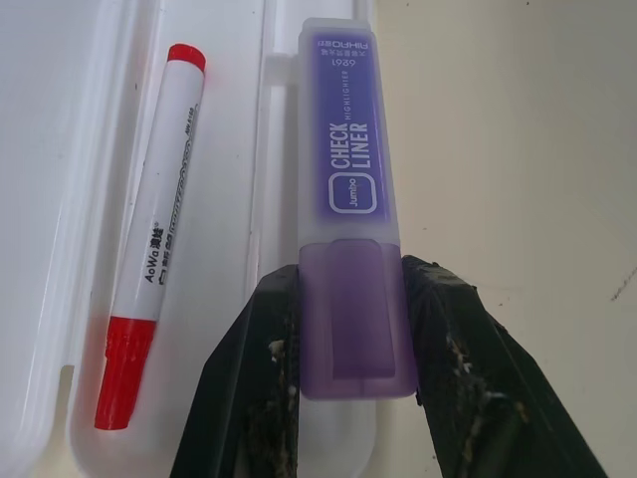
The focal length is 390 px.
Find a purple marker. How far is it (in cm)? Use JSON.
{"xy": [356, 354], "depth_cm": 8.1}
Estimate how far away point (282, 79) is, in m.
0.15
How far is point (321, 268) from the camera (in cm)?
9.1
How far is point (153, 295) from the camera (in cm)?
12.5
